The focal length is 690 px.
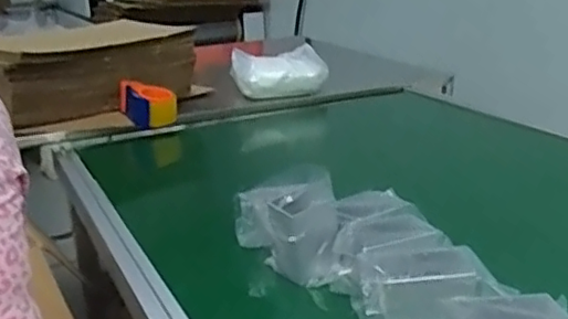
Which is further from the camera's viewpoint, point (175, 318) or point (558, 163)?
point (558, 163)

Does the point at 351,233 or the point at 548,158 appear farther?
the point at 548,158

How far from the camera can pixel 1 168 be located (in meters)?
0.747

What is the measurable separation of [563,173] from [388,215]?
3.193 feet

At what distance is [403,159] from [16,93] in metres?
0.960

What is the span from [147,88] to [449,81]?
2.771ft

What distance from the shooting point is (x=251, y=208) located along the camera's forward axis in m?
0.973

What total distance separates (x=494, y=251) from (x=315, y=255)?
3.443 feet

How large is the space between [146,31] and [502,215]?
3.463ft

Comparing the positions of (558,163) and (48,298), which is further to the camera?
(558,163)

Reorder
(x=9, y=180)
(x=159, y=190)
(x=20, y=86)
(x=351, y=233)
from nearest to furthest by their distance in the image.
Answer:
(x=9, y=180) < (x=351, y=233) < (x=20, y=86) < (x=159, y=190)

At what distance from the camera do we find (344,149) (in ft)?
5.992

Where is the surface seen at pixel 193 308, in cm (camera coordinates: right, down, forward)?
(-26.3, 43.6, 203.5)

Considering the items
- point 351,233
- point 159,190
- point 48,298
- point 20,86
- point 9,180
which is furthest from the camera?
point 159,190

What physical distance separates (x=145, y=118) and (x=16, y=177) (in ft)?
2.501

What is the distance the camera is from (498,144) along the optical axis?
1801 millimetres

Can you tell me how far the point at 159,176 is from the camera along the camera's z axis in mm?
1689

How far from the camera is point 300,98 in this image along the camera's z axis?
1769mm

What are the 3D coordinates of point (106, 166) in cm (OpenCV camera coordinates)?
(-40.1, 1.5, 158.2)

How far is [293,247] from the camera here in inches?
33.96

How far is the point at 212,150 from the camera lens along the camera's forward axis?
169.8 cm

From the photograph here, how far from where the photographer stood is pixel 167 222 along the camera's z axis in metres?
1.822

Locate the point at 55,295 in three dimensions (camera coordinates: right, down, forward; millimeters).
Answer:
(-337, 201, 1037)
